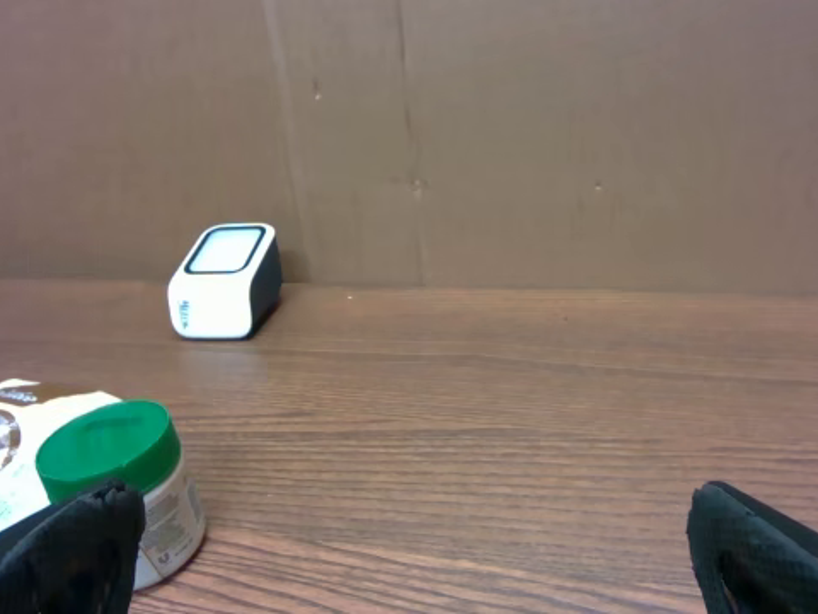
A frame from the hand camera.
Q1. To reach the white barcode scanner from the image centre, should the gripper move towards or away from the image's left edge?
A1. towards

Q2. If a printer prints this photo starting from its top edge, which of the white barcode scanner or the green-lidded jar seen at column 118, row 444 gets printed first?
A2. the white barcode scanner

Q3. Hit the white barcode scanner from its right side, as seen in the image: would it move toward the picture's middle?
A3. no

